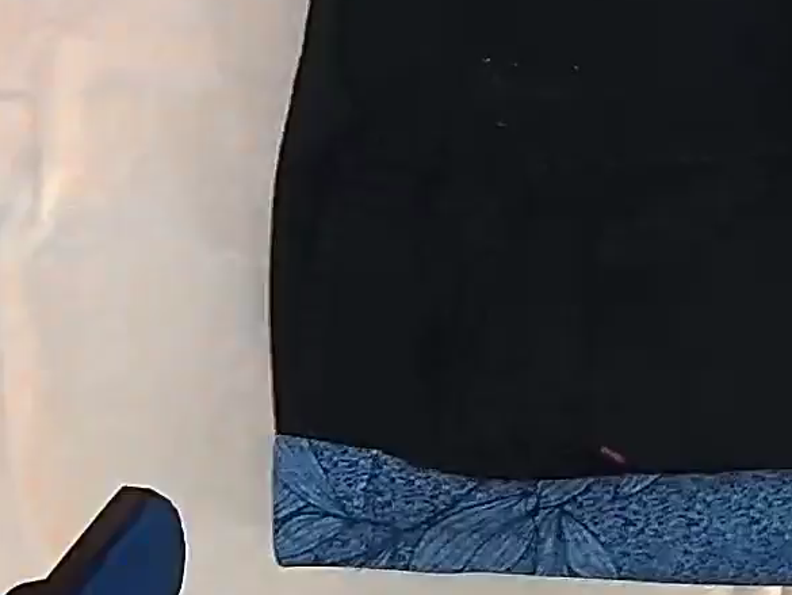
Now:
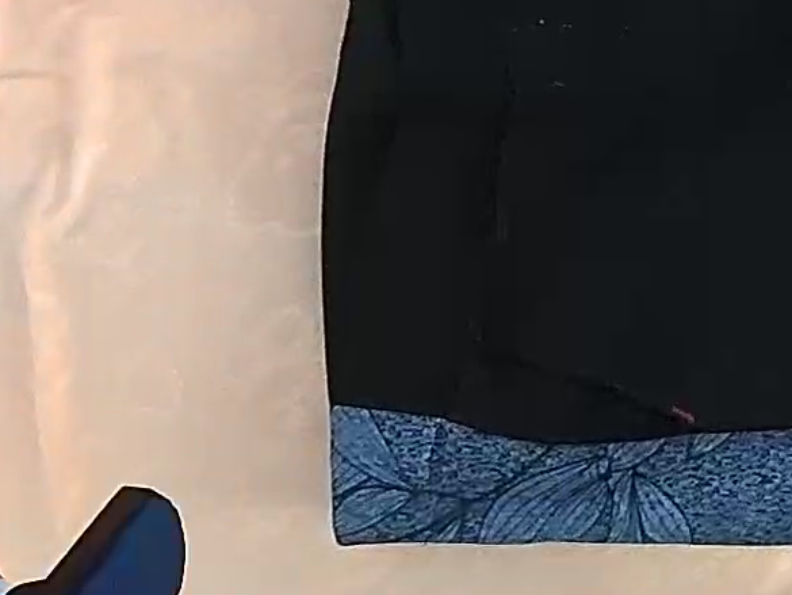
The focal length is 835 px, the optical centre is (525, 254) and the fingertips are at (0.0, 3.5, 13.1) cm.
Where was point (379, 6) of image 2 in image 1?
[333, 39]
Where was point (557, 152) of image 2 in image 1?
[500, 190]
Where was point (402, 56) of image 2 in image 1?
[354, 89]
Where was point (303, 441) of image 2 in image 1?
[251, 464]
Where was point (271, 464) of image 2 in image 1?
[223, 484]
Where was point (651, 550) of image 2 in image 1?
[580, 585]
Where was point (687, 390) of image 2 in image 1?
[621, 430]
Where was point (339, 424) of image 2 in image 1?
[280, 452]
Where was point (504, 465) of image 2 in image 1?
[436, 497]
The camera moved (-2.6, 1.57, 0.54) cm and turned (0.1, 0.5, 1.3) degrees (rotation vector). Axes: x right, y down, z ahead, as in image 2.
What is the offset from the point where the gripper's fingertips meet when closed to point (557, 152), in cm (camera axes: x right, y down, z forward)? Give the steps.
In image 1: (500, 190)
Lens distortion: small
Corrected for the turn = (500, 190) rotated by (-0.1, -0.5, -1.3) degrees = (491, 192)
Shift in x = 491 - 557 = -66 px
Pixels from centre = 491 - 525 = -34 px
Depth = (focal length * move right - pixels from centre * move ahead) / shift = (835 * (-2.6) - (-34) * 0.54) / (-66) = (-2171 - (-18.36)) / (-66) = -2152.64 / (-66) = 32.6 cm
Right of the camera = (x - centre x) * depth / focal length = (557 - 525) * 32.6 / 835 = 1.2 cm
Down from the camera = (y - centre y) * depth / focal length = (152 - 254) * 32.6 / 835 = -4.0 cm
From the fingertips = (right, down, depth) - fingertips = (1.2, -4.0, 32.6) - (0.0, 3.5, 13.1) = (1.2, -7.5, 19.5) cm
Is that point where the fingertips would close? no
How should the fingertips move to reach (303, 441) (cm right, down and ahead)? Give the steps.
In image 1: (251, 464)
Lens distortion: too large to triangulate
Depth ≈ 32.0 cm
Right of the camera ≈ -8.9 cm
Down from the camera ≈ 7.5 cm
From the fingertips = (right, down, depth) - fingertips = (-8.9, 7.5, 32.0) - (0.0, 3.5, 13.1) = (-8.9, 4.0, 18.9) cm
Is that point where the fingertips would close? no
